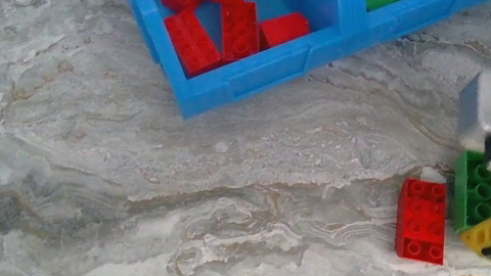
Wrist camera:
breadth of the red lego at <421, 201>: 35 mm
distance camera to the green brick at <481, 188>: 311 mm
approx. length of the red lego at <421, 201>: 60 mm
